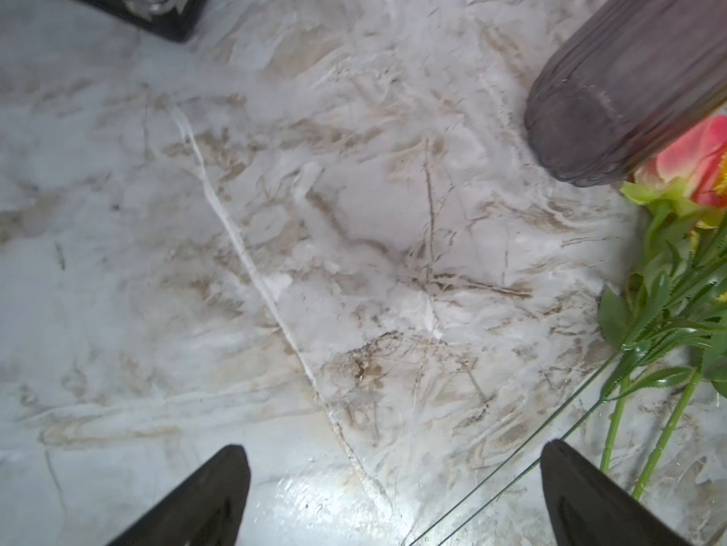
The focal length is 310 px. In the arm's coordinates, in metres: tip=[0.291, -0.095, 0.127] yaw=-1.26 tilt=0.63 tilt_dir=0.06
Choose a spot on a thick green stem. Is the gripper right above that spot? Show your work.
Thick green stem: pixel (696, 376)
Spot straight below the gripper: (362, 387)
Gap right in the image ≈ 0.261 m
Gap up in the image ≈ 0.002 m
Image right, in the arm's axes = (cos(yaw), sin(yaw)) = (cos(-1.26), sin(-1.26)) = (0.306, -0.952)
Image up, in the arm's axes = (-sin(yaw), cos(yaw)) = (0.952, 0.306)
Move = gap right * image right + gap up * image up = 0.261 * (0.306, -0.952) + 0.002 * (0.952, 0.306) = (0.082, -0.248) m
New position = tip + move = (0.291, -0.095) + (0.082, -0.248) = (0.373, -0.343) m
Distance to move = sqrt(0.082^2 + (-0.248)^2) = 0.261 m
Lined up (within 0.02 m)? 0.261 >= 0.02, so no
